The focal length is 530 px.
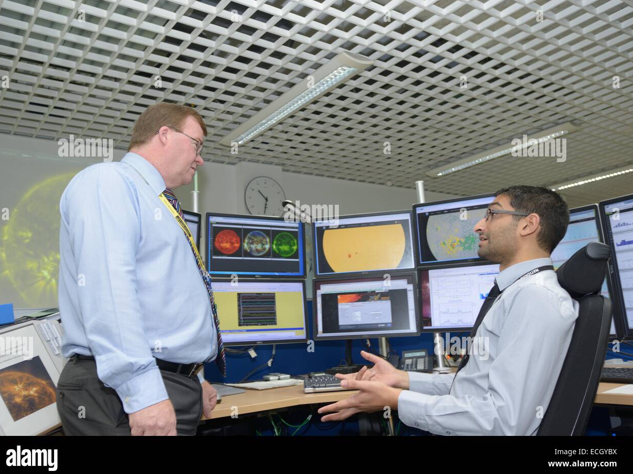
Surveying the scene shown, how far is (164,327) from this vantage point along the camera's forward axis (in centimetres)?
137

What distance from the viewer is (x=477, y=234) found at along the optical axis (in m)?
2.48

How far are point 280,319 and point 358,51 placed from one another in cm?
250

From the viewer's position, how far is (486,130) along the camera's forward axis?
235 inches

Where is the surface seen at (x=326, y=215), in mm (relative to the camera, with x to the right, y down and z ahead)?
(51, -111, 2735)

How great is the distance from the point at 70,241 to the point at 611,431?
6.44 feet

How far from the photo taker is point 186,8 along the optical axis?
3464mm

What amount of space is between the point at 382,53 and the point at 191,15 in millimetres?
1496

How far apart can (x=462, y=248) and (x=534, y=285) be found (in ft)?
3.92

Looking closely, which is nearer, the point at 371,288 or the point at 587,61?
the point at 371,288

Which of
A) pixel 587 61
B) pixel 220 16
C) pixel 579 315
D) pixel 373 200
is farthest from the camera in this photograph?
pixel 373 200

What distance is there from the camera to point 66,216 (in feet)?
4.57

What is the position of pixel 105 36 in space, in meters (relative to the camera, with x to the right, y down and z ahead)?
(-1.56, -1.48, 3.87)

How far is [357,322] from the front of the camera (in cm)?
256

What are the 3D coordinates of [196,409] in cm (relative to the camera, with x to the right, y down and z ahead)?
(-33, 47, 143)

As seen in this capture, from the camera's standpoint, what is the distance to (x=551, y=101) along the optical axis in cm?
533

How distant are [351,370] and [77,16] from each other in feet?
9.46

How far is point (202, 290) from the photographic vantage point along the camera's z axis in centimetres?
148

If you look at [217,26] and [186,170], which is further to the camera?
[217,26]

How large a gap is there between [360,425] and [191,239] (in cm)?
126

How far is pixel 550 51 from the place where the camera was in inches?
171

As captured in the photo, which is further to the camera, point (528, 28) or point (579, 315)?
point (528, 28)

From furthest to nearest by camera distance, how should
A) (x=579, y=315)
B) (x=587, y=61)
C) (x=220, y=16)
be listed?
(x=587, y=61) > (x=220, y=16) > (x=579, y=315)
